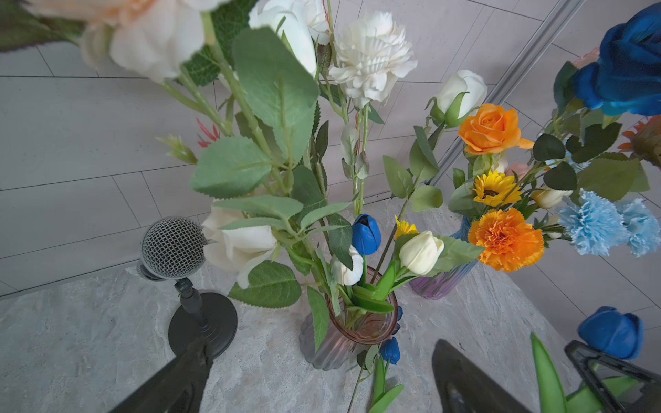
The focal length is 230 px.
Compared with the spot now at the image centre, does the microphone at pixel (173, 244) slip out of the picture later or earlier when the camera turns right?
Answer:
Earlier
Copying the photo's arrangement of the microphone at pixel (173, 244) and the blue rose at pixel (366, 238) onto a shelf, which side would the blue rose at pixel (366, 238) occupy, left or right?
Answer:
Right
